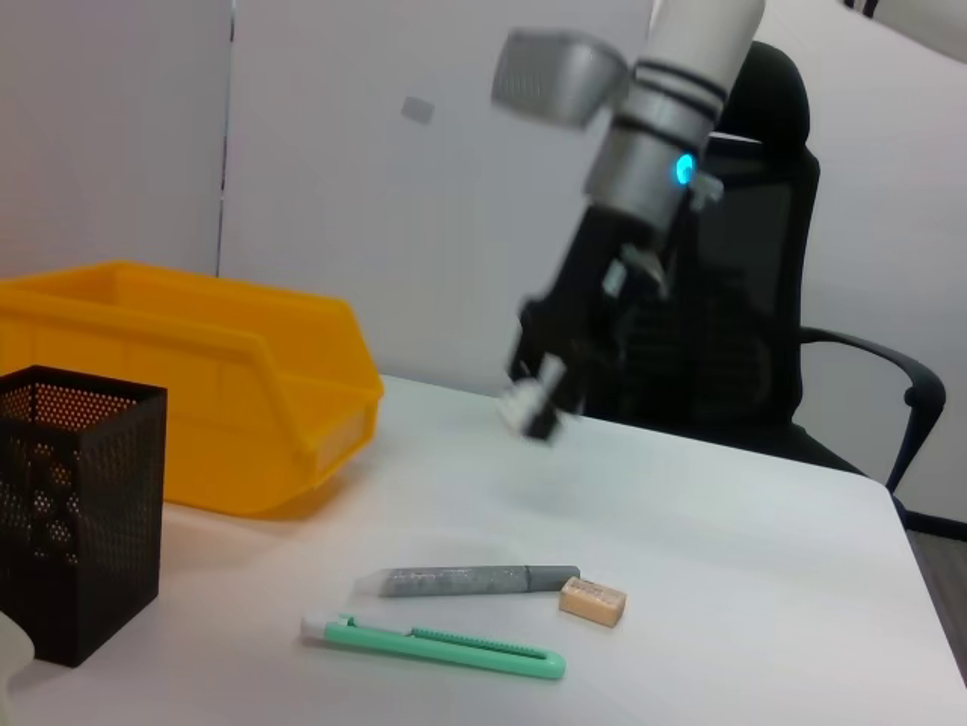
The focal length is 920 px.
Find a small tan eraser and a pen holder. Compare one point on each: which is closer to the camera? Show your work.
Small tan eraser: pixel (590, 601), depth ≈ 49.4 cm
Pen holder: pixel (82, 437), depth ≈ 37.4 cm
Depths: 37.4 < 49.4
Closer to the camera: pen holder
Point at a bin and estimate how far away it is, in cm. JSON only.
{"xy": [266, 371], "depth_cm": 52.0}
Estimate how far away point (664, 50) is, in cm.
52.7
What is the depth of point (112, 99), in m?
0.724
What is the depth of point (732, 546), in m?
0.619
